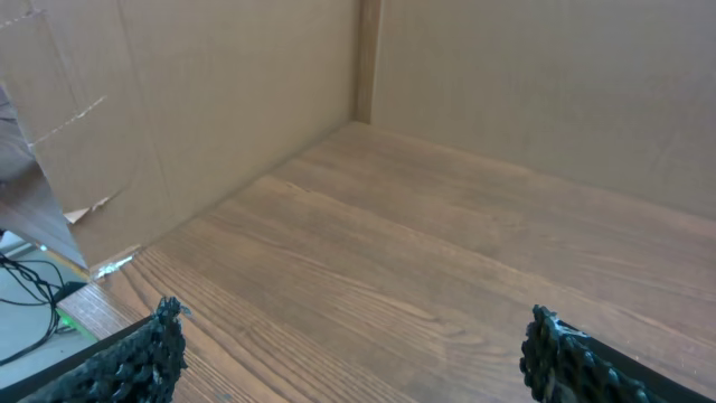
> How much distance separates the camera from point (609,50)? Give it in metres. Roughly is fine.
0.70 m
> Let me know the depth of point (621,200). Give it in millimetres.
777 mm
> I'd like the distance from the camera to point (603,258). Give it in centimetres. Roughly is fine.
62 cm
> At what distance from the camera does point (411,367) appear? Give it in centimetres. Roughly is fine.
45 cm
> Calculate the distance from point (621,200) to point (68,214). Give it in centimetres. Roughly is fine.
100 cm
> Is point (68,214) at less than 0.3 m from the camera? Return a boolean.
false
